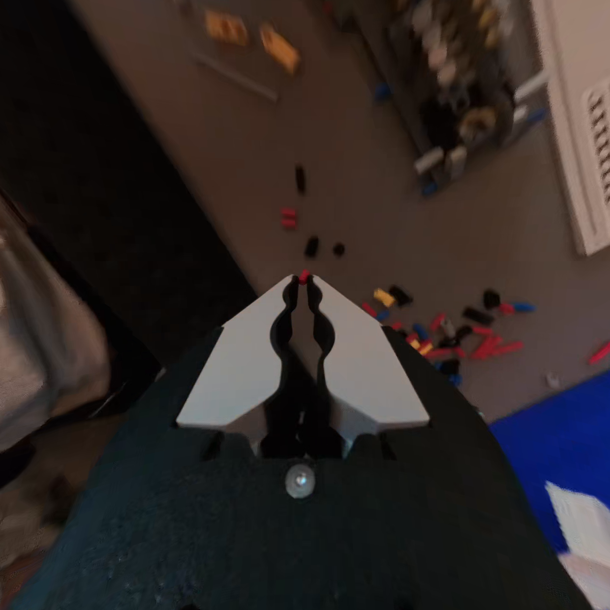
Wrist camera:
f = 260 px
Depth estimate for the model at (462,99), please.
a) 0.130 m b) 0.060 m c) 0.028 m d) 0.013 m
a
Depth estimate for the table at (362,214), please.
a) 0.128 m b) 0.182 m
b
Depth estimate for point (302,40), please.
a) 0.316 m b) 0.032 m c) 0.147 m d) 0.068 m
c
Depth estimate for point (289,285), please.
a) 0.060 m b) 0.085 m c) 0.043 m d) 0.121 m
d
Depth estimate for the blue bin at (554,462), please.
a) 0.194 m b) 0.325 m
a
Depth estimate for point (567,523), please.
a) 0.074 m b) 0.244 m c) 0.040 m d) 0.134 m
d
